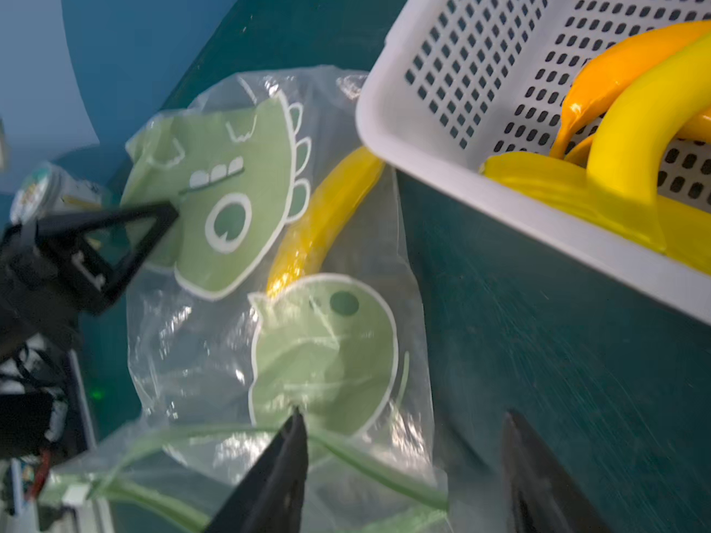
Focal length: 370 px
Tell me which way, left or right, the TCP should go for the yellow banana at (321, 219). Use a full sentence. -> With respect to the fingers, the yellow banana at (321, 219) is located on the left.
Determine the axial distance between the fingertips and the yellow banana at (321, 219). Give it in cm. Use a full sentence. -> The yellow banana at (321, 219) lies ahead of the gripper tips, along the gripper axis, by 16.8 cm.
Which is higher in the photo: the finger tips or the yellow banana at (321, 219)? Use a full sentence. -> The yellow banana at (321, 219) is higher in the photo.
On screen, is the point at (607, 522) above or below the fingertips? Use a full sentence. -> The point at (607, 522) appears below the fingertips in the image.
